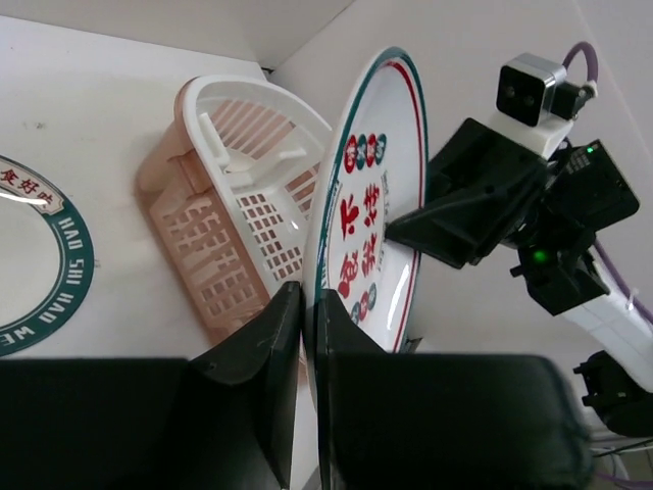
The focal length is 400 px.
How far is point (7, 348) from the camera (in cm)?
33.9
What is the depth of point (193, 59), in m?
0.71
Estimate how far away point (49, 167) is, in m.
0.44
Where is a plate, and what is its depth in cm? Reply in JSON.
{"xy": [372, 170], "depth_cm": 24.4}
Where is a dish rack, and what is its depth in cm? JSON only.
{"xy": [225, 186], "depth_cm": 40.4}
